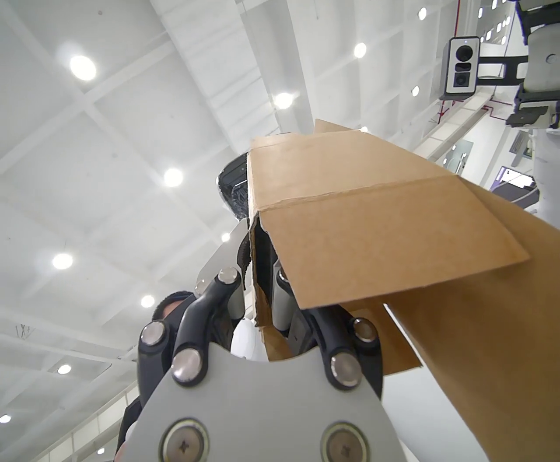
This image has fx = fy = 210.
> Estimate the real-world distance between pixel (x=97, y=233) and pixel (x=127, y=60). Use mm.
About 3001 mm.
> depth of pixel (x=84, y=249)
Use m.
The camera is 3.976 m from pixel (x=84, y=249).
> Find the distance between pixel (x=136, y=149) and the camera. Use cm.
Close to 333.8 cm.
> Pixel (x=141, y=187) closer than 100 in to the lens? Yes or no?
No.
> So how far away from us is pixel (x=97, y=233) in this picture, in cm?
Pixel (x=97, y=233) sits about 389.4 cm away.
